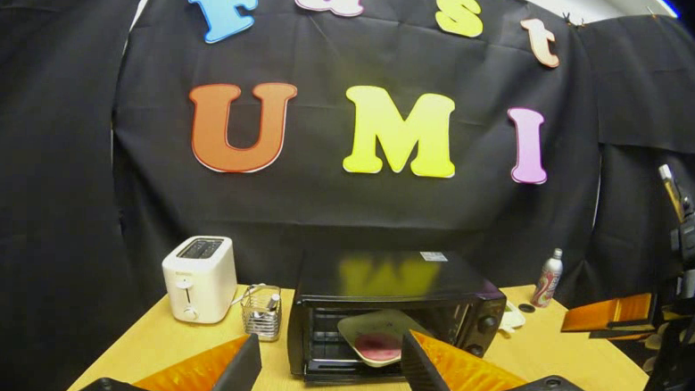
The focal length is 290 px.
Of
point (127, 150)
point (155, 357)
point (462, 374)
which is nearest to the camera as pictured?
point (462, 374)

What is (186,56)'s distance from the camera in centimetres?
72.5

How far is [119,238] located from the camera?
2.311ft

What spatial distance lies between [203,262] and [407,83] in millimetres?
819

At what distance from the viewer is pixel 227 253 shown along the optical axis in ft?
2.090

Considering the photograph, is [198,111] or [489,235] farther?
[489,235]

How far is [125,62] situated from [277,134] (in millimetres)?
655

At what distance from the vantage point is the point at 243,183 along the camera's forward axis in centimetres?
81.0

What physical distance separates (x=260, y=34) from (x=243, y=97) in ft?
0.861

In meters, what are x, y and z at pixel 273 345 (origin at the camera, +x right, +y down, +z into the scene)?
(-0.153, 0.350, 0.498)

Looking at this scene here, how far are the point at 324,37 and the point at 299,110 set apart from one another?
0.989 ft

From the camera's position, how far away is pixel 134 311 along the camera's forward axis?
724 mm

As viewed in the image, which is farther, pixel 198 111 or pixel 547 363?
pixel 198 111

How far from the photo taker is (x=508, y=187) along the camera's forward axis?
885mm

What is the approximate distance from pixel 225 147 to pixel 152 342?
638 mm

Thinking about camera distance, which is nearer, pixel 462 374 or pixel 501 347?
pixel 462 374

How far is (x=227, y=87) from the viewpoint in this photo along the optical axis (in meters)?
0.778

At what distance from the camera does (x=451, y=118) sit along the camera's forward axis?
0.868m

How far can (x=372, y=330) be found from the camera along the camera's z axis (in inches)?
19.38

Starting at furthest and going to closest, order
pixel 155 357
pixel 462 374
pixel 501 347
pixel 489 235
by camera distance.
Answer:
pixel 489 235
pixel 501 347
pixel 155 357
pixel 462 374

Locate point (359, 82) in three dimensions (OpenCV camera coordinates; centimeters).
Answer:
(4.1, -40.3, 83.1)

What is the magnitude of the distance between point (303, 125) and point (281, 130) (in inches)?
2.72

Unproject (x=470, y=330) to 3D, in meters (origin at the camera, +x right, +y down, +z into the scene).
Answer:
(0.212, 0.253, 0.399)
